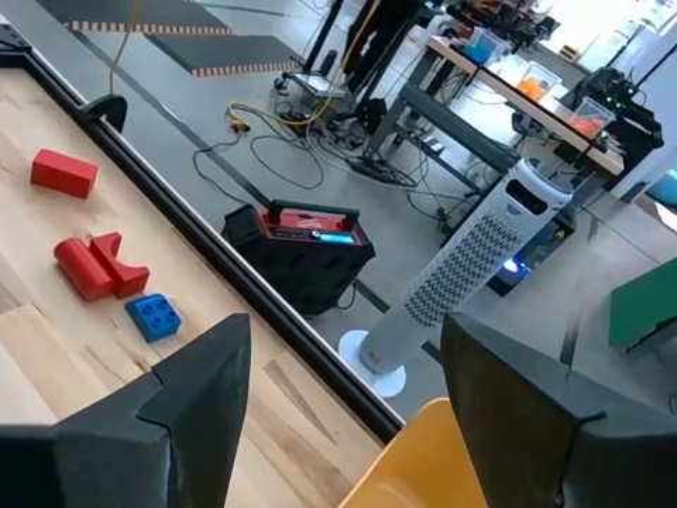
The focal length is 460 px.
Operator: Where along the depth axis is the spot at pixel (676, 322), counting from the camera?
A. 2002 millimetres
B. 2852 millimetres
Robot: B. 2852 millimetres
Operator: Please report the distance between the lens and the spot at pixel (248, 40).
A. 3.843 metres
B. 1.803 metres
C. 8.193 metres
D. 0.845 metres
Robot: A. 3.843 metres
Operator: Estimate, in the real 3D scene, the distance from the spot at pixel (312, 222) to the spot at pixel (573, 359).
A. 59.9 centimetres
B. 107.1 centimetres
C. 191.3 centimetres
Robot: C. 191.3 centimetres
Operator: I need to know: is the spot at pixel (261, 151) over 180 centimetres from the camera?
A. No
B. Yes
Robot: B. Yes
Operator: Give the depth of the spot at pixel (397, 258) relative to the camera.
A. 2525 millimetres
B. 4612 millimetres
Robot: A. 2525 millimetres
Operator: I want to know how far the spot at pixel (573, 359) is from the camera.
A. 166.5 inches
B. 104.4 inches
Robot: B. 104.4 inches
